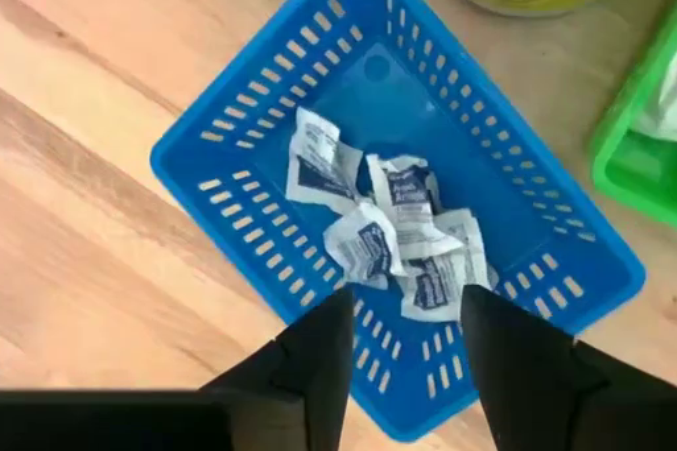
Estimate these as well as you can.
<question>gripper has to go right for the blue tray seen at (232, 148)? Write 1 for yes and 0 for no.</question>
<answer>0</answer>
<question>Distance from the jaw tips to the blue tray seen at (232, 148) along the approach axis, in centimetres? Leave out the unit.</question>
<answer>9.2</answer>
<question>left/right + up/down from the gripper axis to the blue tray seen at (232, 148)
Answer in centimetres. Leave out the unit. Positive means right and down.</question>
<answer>-6.8, -2.3</answer>
